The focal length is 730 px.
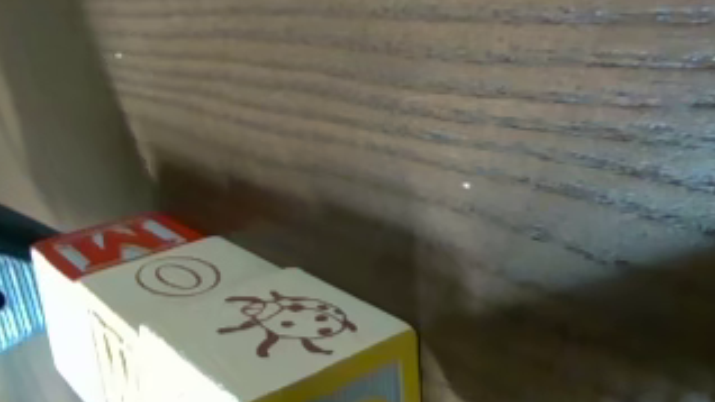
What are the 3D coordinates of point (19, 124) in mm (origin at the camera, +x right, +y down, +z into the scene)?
(-120, -27, 253)

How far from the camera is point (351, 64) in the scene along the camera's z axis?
10.0 centimetres

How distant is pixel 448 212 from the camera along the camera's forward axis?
9.2cm

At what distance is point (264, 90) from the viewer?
0.390 ft

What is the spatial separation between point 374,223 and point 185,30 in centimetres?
5.8

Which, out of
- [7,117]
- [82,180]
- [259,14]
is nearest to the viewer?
[259,14]

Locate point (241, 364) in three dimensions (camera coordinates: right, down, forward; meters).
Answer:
(-0.016, 0.022, 0.098)

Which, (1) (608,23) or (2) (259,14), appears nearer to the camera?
(1) (608,23)

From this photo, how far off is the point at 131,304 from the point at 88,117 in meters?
0.09

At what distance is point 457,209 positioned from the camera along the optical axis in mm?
91

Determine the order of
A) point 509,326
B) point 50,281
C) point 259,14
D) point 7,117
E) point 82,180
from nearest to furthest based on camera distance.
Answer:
1. point 509,326
2. point 259,14
3. point 50,281
4. point 82,180
5. point 7,117

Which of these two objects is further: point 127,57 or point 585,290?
point 127,57

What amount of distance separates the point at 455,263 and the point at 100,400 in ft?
0.25

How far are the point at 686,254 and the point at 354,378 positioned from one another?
0.05m

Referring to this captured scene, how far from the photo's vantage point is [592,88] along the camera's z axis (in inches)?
2.83

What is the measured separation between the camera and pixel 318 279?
0.12 m

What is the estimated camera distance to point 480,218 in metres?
0.09

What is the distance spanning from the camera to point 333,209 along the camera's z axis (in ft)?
0.37

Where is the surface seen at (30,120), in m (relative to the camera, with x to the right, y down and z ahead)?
(-0.108, -0.027, 0.237)

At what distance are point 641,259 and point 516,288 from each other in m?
0.02

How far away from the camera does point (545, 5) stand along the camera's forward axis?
0.242 ft
